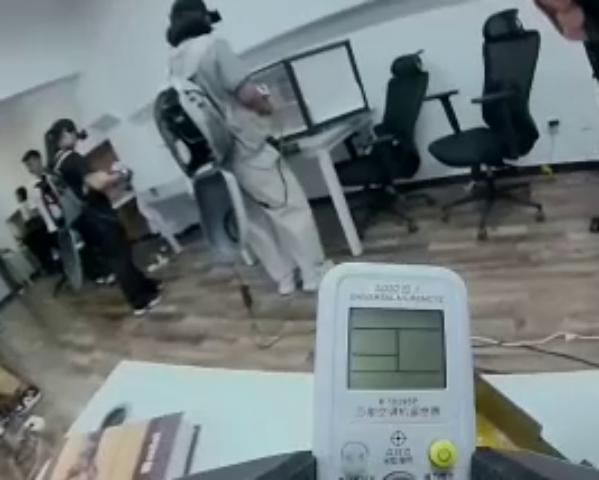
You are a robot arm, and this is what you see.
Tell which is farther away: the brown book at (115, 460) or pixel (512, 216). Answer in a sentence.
Seen from the camera, of the brown book at (115, 460) and pixel (512, 216) the further one is pixel (512, 216).
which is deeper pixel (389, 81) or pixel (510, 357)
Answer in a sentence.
Between pixel (389, 81) and pixel (510, 357), the object deeper in the scene is pixel (389, 81).
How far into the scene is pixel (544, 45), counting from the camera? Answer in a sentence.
Seen from the camera, pixel (544, 45) lies at a depth of 1.70m.
